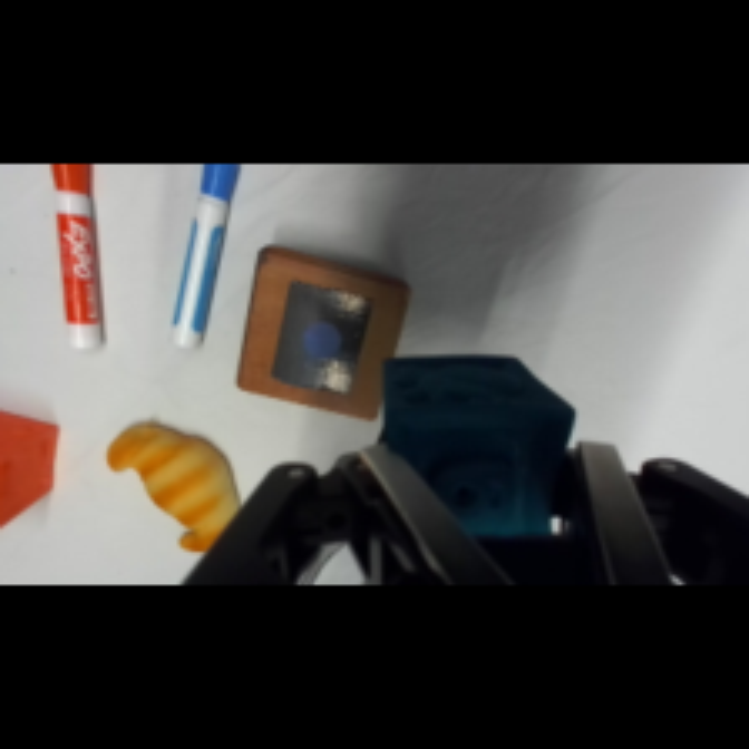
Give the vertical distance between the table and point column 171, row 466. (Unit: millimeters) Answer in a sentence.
Relative to the table, the height of point column 171, row 466 is 19 mm.
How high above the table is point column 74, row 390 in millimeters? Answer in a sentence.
Relative to the table, the height of point column 74, row 390 is 0 mm.
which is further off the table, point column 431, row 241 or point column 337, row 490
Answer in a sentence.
The one that's higher is point column 337, row 490.
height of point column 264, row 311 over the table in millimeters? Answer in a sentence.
Point column 264, row 311 is 37 mm above the table.
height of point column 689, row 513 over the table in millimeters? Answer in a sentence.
Measured up from the table, point column 689, row 513 is at 189 mm.
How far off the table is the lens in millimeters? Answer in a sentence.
The camera is 275 mm above the table.
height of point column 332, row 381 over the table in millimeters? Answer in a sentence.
Point column 332, row 381 is 37 mm above the table.
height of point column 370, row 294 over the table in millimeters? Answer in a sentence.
Point column 370, row 294 is 37 mm above the table.
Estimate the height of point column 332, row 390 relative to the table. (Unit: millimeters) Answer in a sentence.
Point column 332, row 390 is 37 mm above the table.
